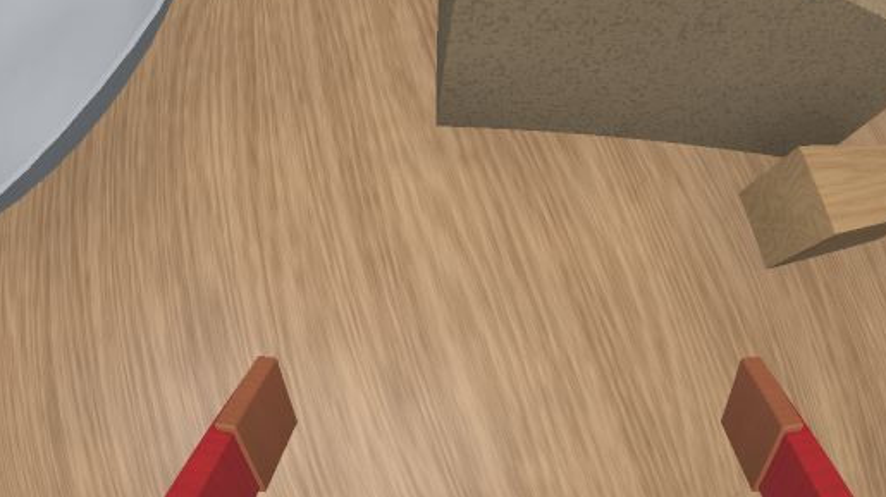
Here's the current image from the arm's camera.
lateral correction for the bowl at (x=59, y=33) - left
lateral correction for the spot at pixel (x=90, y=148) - left
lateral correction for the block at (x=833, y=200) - right
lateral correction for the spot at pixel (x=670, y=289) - right
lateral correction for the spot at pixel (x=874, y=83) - right
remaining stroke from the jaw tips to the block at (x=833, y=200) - 57 mm
